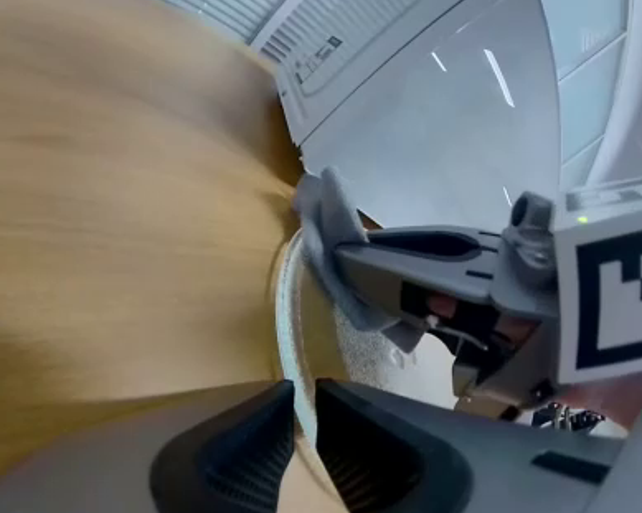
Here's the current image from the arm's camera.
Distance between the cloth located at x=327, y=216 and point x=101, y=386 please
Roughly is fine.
approximately 155 millimeters
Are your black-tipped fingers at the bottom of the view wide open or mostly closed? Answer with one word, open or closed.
Closed
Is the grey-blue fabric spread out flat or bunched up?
The fabric is bunched up.
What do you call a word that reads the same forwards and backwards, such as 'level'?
A word like that is called a palindrome.
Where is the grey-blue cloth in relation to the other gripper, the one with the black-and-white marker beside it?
The cloth is held between the jaws of that other gripper.
